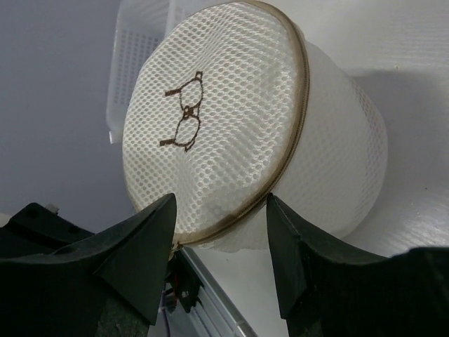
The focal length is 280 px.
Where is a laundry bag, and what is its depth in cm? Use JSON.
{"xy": [242, 114], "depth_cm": 15.2}
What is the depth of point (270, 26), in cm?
15.2
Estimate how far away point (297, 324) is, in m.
0.080
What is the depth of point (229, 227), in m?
0.150
